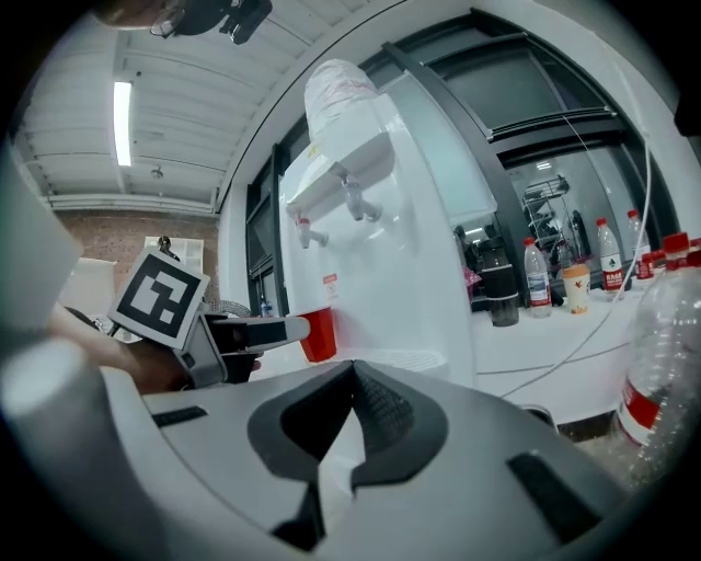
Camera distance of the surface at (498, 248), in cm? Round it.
37 centimeters
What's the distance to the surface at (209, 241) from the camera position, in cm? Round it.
258 centimeters
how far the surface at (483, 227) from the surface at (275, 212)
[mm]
1793 millimeters
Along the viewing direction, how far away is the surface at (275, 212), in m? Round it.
1.59 meters
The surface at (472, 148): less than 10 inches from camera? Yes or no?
no
